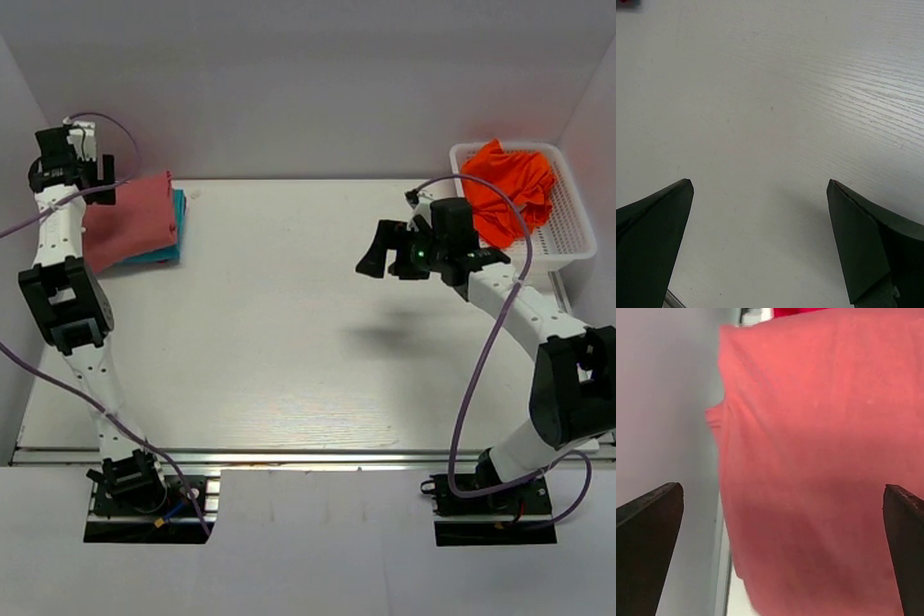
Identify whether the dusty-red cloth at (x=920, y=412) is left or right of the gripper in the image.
Right
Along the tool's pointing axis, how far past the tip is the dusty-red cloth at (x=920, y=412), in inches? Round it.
3 in
